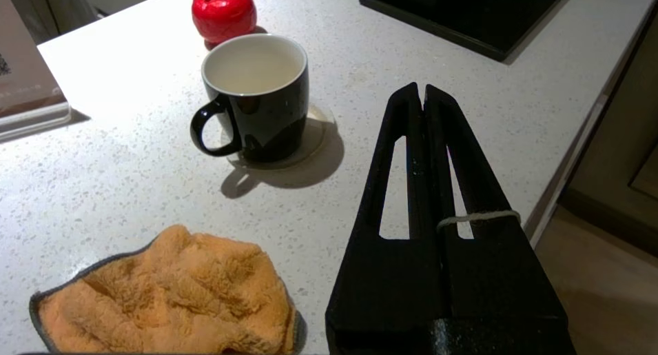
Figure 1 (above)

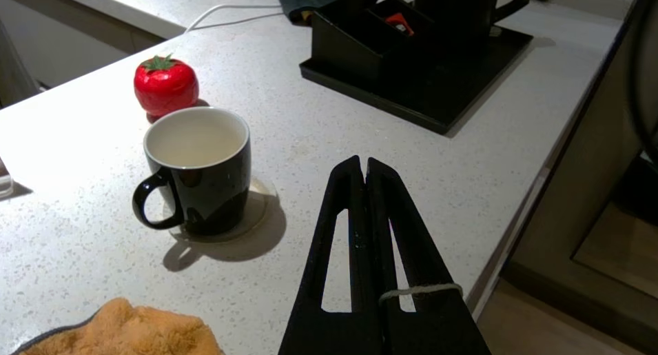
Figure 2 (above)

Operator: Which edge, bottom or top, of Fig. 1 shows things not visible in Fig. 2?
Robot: Bottom
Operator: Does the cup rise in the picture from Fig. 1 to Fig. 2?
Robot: No
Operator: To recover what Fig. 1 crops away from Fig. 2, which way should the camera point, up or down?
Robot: Up
